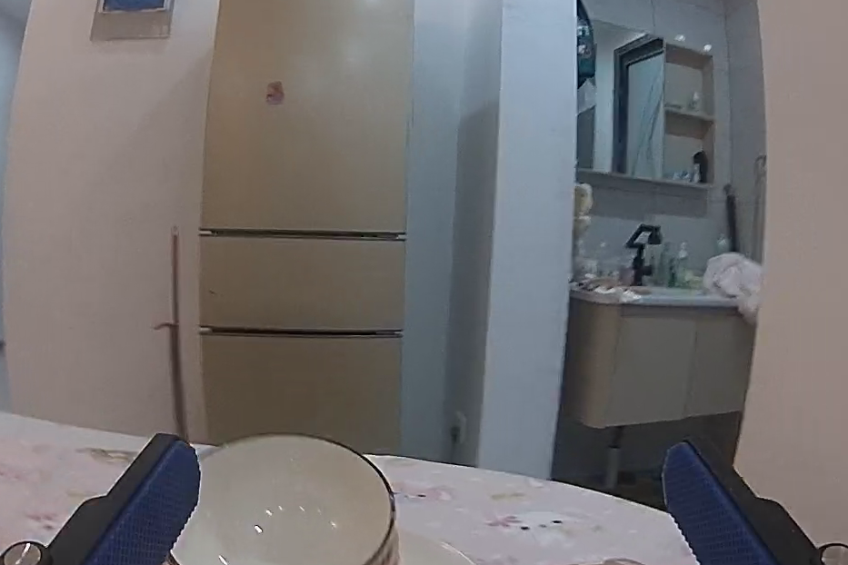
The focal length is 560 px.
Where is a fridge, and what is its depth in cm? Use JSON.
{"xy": [304, 198], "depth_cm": 134.4}
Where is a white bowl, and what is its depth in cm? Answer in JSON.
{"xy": [294, 513], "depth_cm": 26.3}
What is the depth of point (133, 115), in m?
1.68
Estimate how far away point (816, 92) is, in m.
0.46
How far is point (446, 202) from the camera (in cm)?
194.5
